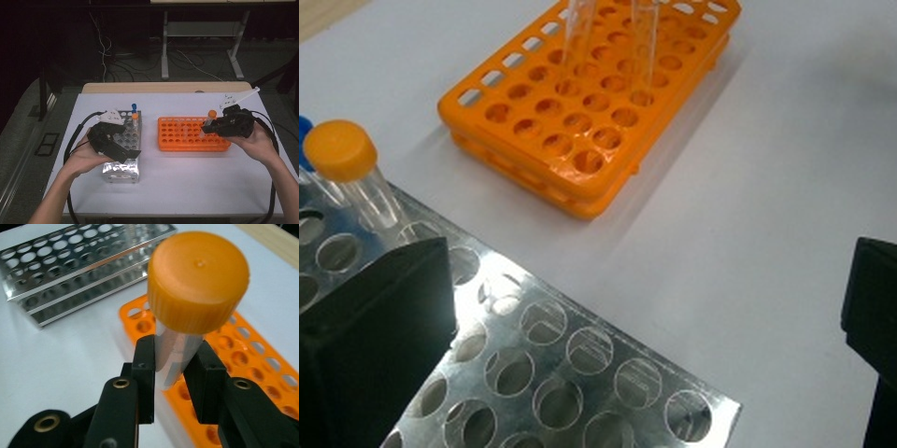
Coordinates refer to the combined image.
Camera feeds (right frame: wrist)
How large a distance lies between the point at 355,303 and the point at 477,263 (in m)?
0.121

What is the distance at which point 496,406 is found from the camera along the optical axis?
0.156 metres

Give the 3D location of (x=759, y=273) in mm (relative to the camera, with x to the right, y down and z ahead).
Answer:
(110, 34, 272)

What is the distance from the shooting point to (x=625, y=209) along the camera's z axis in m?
0.289

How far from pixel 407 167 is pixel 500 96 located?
0.288 feet

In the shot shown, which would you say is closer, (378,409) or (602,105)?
(378,409)

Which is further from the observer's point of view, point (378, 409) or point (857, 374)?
point (857, 374)

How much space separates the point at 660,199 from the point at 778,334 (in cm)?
12.0

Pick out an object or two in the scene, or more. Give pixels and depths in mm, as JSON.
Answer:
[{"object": "orange rack", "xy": [589, 120], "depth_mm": 266}, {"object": "steel rack", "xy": [542, 364], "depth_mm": 164}]

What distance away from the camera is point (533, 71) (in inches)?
11.27

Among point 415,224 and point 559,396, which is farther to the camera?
point 415,224

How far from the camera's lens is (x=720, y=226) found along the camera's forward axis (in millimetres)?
288

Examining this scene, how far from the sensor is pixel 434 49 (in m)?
0.355

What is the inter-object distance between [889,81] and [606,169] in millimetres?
318

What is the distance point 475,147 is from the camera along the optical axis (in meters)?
0.281

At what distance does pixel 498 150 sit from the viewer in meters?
0.254

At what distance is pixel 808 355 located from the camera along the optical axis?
24.7 centimetres

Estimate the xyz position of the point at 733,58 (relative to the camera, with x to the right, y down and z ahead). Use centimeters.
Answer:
(12.7, -15.5, 37.4)
